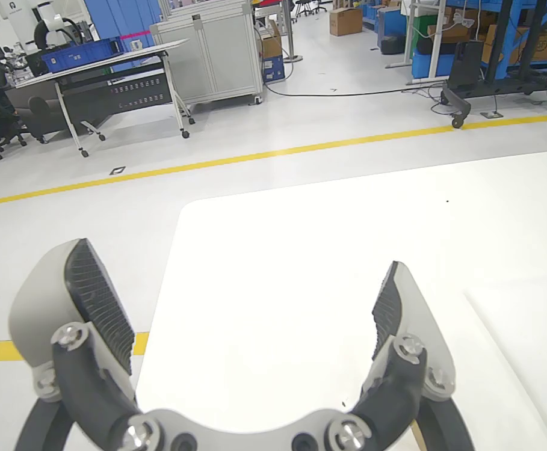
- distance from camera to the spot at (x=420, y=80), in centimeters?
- ~296.4 centimeters
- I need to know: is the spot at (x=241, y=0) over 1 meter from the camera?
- yes
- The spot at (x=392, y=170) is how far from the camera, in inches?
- ~72.0 inches
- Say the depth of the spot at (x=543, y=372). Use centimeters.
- ~24.8 centimeters
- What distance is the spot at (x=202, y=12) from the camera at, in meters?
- ~2.712 meters
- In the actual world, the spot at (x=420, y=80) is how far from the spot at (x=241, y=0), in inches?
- ~73.2 inches
